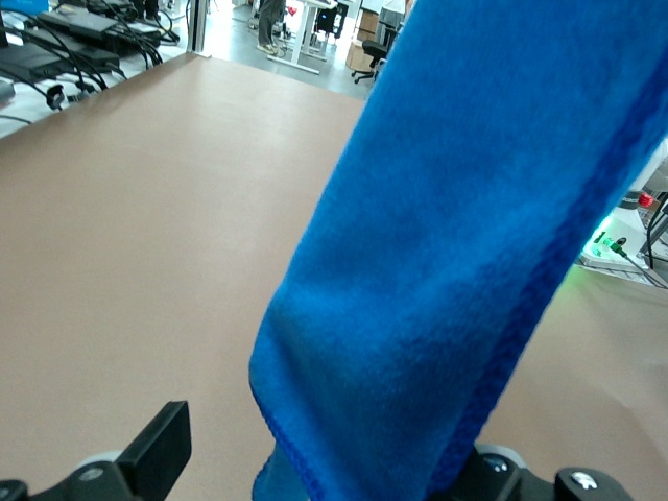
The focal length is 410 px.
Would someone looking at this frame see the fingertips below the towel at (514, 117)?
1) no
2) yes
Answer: 2
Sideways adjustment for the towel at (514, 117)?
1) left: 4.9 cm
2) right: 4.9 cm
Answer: 2
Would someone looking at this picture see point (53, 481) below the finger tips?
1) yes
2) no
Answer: 1
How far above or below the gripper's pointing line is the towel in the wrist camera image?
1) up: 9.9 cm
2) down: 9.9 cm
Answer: 1
